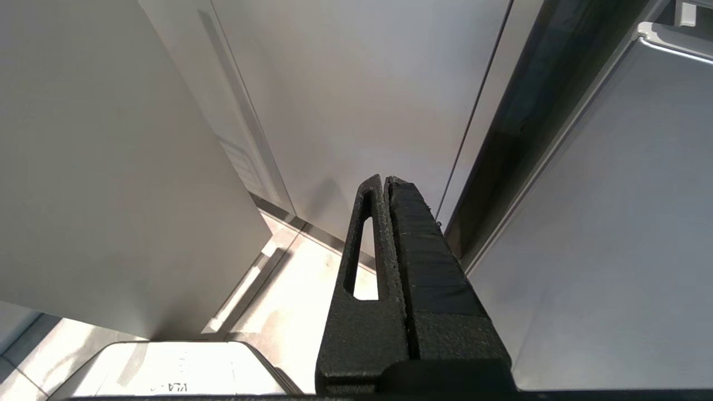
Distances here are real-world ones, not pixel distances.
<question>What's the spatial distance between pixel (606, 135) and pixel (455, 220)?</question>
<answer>32.5 cm.</answer>
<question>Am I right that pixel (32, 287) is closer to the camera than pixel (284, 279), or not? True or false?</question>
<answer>True.</answer>
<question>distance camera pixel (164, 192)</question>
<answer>49.6 cm.</answer>
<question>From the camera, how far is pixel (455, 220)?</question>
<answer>50.5 cm.</answer>
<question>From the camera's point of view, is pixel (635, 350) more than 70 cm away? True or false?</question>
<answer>False.</answer>
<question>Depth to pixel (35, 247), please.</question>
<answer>36.8 cm.</answer>
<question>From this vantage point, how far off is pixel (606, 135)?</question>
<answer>18.5 cm.</answer>
